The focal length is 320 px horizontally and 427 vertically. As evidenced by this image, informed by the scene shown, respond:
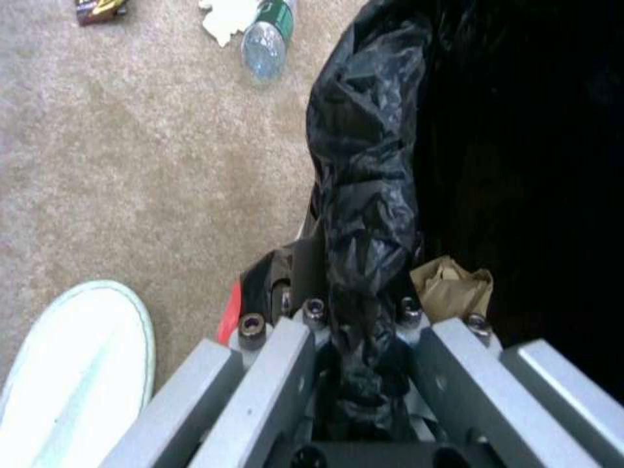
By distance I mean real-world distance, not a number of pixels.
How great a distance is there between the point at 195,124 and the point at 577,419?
41.2cm

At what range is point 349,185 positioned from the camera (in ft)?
0.35

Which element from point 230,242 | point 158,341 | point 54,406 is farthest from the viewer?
point 230,242

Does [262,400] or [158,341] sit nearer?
[262,400]

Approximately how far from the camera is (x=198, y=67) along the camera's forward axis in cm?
42.9

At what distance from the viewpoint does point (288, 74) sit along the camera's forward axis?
47.5 cm

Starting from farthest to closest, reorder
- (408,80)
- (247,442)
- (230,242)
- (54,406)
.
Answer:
(230,242) → (54,406) → (408,80) → (247,442)

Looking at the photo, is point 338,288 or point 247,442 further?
point 338,288

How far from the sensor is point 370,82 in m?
0.11

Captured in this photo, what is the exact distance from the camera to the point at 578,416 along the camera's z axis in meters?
0.07

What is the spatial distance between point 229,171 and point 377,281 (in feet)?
1.08

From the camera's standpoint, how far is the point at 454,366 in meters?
0.08

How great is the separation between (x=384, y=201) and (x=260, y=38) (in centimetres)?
36.9

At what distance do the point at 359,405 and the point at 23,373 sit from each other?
0.938ft

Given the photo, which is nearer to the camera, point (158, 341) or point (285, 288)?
point (285, 288)

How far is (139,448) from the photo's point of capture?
61 millimetres

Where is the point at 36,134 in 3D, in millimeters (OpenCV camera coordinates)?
(-294, -79, 335)

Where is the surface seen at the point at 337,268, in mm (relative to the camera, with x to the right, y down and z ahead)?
(8, 8, 100)

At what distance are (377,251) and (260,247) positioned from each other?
28.9 cm

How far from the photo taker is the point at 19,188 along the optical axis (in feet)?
1.03

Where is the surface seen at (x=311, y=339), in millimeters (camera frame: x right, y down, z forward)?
(0, 23, 90)

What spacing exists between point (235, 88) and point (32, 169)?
0.780ft

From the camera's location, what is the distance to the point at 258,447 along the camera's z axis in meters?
0.06
